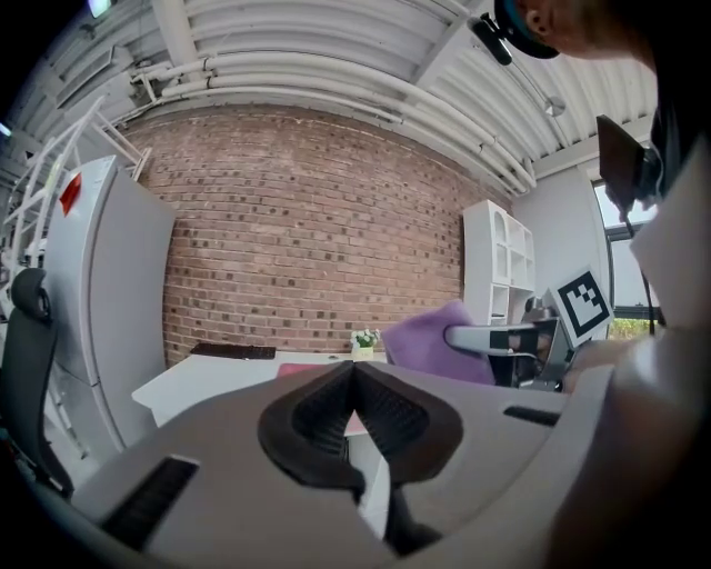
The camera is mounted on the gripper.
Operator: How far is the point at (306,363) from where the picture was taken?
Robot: roughly 0.773 m
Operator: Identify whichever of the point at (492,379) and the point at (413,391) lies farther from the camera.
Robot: the point at (492,379)
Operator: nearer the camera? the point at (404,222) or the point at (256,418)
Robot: the point at (256,418)
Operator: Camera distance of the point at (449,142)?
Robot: roughly 1.163 m
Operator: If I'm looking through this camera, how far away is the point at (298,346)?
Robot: roughly 0.927 m
